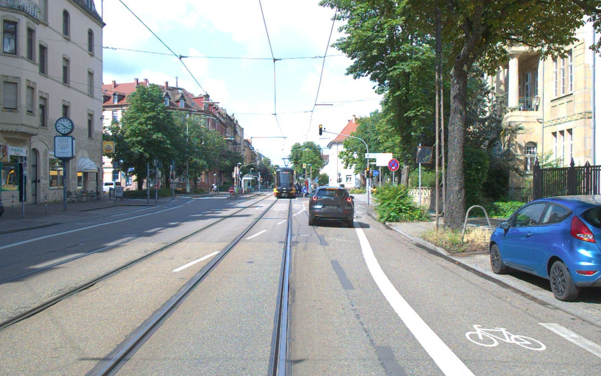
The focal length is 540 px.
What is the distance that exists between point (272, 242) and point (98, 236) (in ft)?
19.4

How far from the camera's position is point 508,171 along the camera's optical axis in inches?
1233

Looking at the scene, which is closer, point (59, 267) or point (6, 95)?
point (59, 267)

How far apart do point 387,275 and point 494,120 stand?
77.3 ft

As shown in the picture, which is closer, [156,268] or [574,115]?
[156,268]

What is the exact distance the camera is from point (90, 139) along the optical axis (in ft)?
150

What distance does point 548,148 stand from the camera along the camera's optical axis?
30.8 meters

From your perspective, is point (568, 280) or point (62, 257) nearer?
point (568, 280)

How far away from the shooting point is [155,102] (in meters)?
66.9

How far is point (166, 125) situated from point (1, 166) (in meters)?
35.0

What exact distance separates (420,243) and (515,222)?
608cm

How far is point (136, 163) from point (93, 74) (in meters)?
21.9

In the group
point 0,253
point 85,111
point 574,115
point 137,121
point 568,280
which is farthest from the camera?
point 137,121

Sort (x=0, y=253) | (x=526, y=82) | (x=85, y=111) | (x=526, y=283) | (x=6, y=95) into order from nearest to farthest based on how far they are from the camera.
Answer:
(x=526, y=283) < (x=0, y=253) < (x=6, y=95) < (x=526, y=82) < (x=85, y=111)

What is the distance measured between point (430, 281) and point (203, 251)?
18.8 feet

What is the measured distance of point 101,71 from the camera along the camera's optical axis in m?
48.7

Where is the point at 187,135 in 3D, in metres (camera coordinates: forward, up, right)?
(76.58, 7.06, -16.06)

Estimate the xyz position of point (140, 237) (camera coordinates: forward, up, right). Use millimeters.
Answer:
(16586, -1447, -4929)

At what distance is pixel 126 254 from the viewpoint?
1210cm

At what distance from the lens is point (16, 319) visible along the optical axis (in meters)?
6.21

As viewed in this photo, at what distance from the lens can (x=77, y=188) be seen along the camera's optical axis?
4319 centimetres

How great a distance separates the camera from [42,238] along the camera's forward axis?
16191 mm

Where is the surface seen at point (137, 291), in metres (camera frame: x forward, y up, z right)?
(7.84, -1.44, -2.38)
